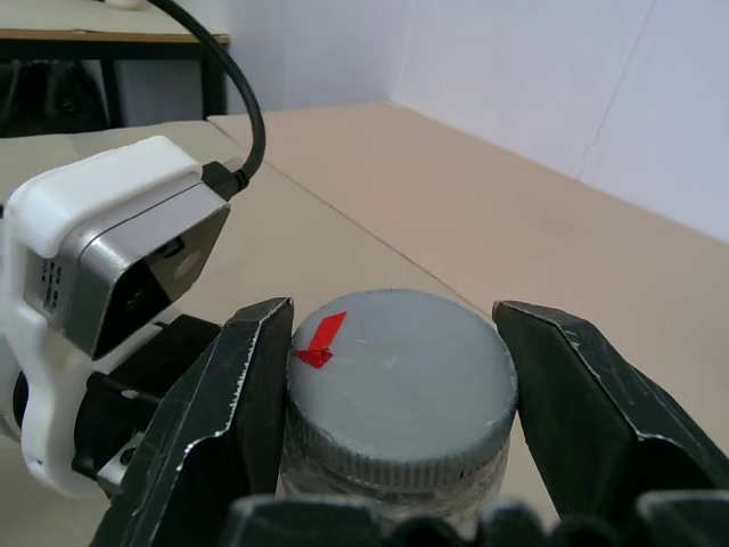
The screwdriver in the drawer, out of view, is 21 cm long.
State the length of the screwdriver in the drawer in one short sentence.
The screwdriver is 21 cm long.
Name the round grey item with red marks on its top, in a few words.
A ribbed screw-on lid
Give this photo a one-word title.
Grasp
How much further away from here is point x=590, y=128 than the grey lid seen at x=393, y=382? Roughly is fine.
~22 inches.
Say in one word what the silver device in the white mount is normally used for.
Filming
